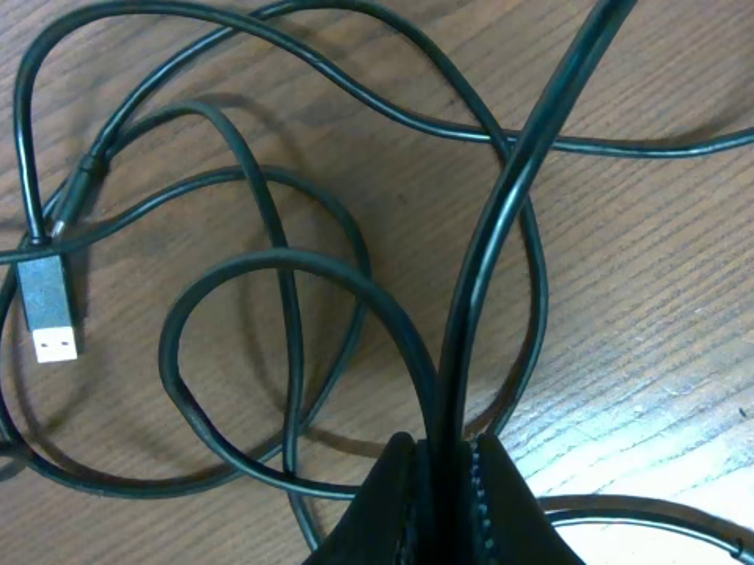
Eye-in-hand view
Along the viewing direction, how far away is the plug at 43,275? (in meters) roughly 0.182 meters
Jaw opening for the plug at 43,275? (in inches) roughly 0.6 inches
